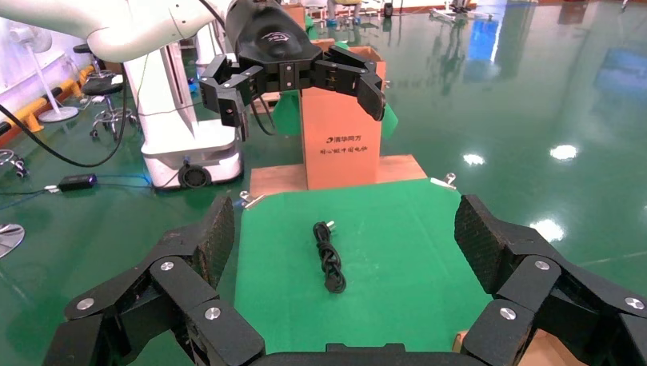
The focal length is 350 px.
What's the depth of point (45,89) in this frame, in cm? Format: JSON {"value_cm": 318.1}
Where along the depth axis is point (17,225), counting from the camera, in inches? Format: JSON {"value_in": 76.4}
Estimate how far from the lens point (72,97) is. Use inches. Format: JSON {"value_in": 141.2}
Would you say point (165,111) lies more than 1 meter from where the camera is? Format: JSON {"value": true}
